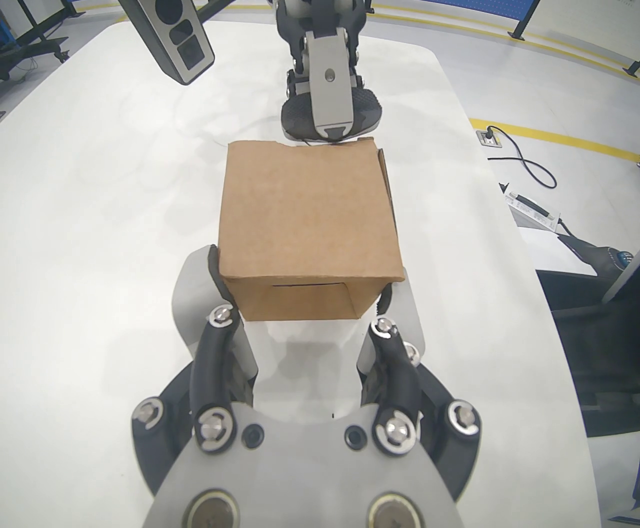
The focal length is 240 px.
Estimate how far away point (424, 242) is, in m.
0.21
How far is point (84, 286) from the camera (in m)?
0.17
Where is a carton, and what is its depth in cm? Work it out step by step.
Location: (307, 220)
Endpoints: (218, 232), (396, 227)
Apparent span = sqrt((396 - 218)^2 + (232 - 227)^2) = 178 px
Real span ≈ 8.3 cm
Distance from the camera = focal length * real span / apparent span = 240 * 8.3 / 178 = 11.2 cm
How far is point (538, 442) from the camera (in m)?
0.14
